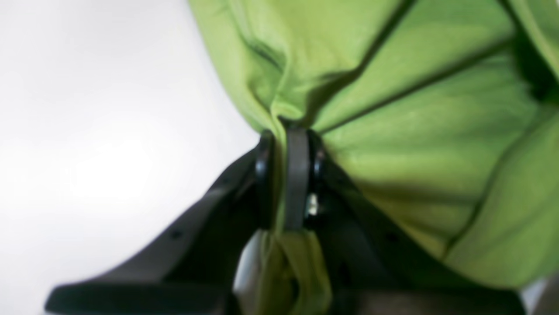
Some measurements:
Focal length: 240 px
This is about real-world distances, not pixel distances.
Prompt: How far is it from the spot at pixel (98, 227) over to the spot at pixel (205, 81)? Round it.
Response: 0.09m.

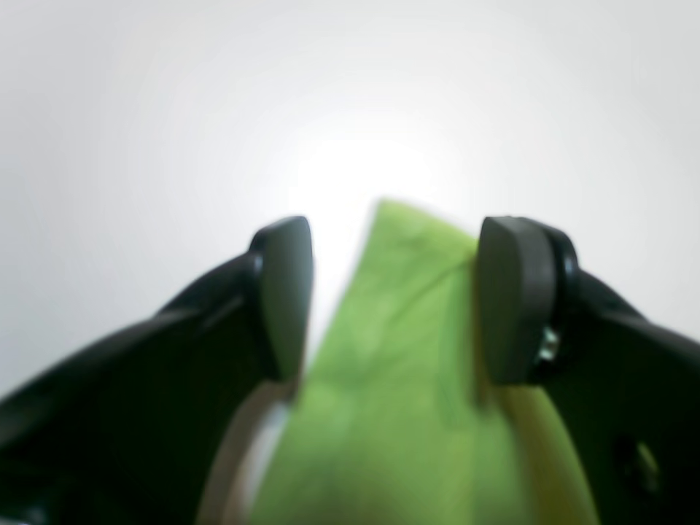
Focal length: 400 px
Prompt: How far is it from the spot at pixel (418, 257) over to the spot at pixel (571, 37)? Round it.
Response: 0.13m.

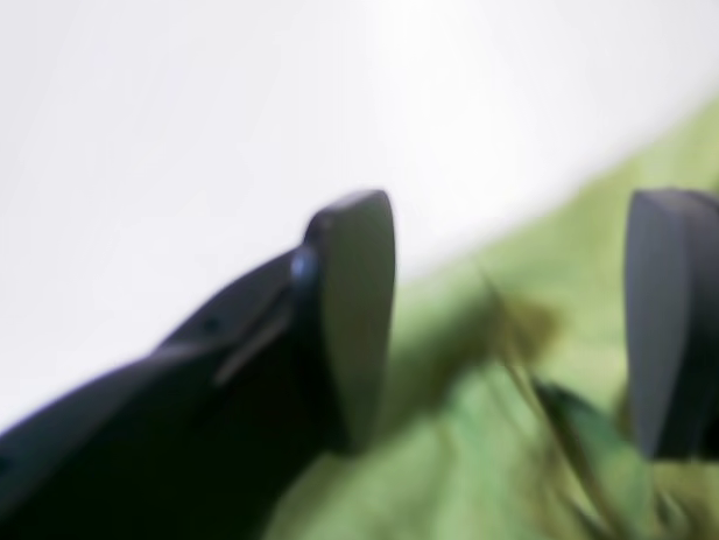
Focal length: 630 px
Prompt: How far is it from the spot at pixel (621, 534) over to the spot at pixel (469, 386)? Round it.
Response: 0.07m.

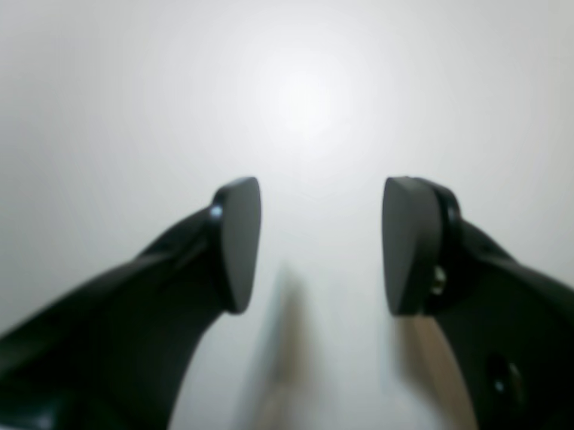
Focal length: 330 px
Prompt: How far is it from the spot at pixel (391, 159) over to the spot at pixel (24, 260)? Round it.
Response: 0.21m.

